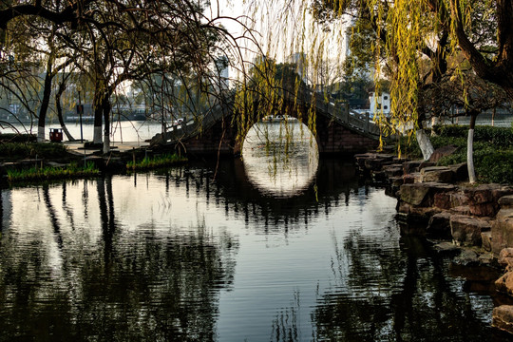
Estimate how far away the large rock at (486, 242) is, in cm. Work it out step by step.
Endpoints: (485, 231), (487, 251)
Physical size ≈ 33.2 cm
Size in the image = √((487 - 485)² + (251 - 231)²) = 20 px
Focal length ≈ 590 px
Distance from the camera = focal length · physical size / size in the image = 590 · 33.2 / 20 = 979.4 cm
